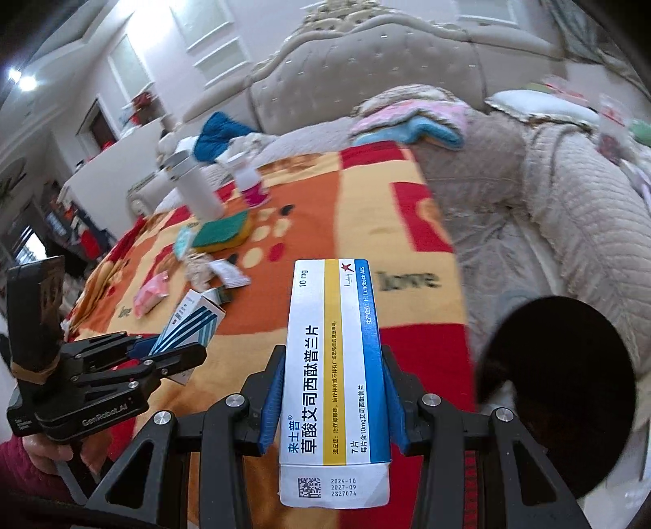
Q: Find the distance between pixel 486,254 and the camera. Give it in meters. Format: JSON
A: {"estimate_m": 0.811}
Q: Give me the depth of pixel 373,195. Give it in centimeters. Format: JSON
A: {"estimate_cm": 33.6}
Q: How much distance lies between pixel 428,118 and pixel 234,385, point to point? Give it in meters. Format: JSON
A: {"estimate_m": 0.958}
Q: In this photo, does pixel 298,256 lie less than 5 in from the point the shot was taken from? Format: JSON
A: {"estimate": false}
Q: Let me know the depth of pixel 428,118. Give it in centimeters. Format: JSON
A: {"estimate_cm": 69.1}
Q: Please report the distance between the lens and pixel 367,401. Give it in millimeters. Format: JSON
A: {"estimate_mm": 91}
